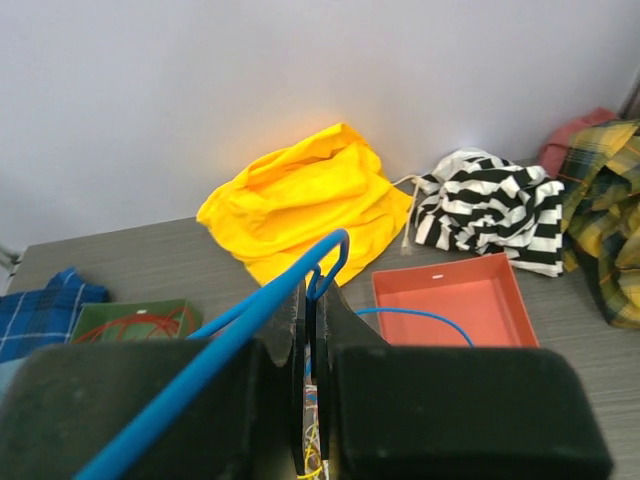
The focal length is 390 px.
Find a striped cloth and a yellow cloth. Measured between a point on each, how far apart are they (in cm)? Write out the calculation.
Striped cloth: at (491, 205), depth ≈ 54.1 cm
Yellow cloth: at (300, 200), depth ≈ 57.4 cm
Difference in the image plane ≈ 26.7 cm
Depth difference = 57.4 − 54.1 = 3.3 cm
Total distance = √(difference in the image plane² + depth difference²) = √(26.7² + 3.3²) = 26.9 cm
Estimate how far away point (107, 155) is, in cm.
63.4
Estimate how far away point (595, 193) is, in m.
0.483
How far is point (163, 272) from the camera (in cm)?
70.6
